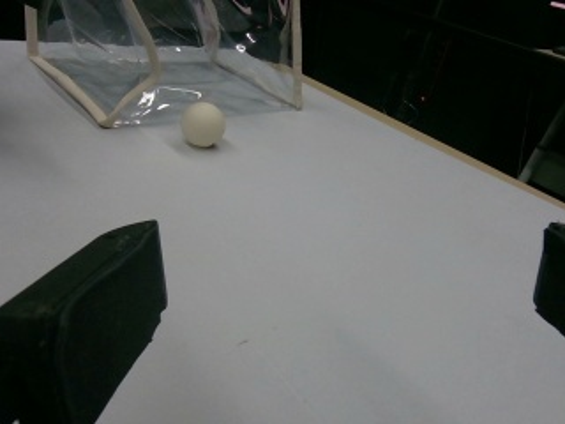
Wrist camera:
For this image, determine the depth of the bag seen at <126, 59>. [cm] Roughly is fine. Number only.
49

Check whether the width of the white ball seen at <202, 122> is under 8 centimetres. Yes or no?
yes

